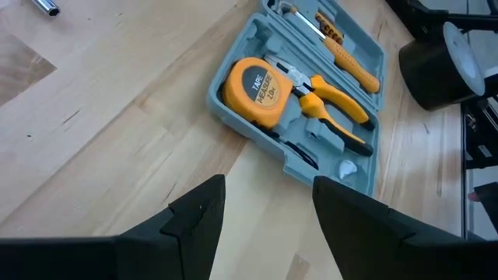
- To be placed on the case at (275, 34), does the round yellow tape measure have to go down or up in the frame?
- Up
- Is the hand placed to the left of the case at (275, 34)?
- Yes
